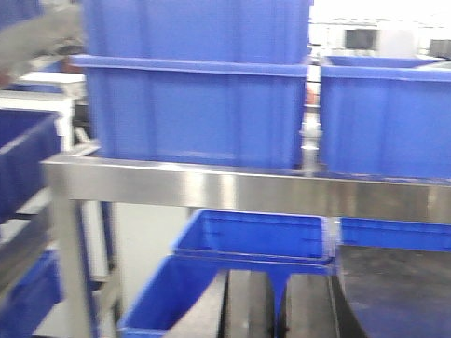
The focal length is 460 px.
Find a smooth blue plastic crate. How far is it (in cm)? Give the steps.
Pixel: (254, 32)
Edges: (87, 32), (307, 32)
Span in the image = 307 - 87 = 220 px
Actual span ≈ 34.7 cm
Depth = focal length * actual span / span in the image = 460 * 34.7 / 220 = 72.6 cm
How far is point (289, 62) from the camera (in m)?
0.703
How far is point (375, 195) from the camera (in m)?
0.711
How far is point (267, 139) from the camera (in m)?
0.688
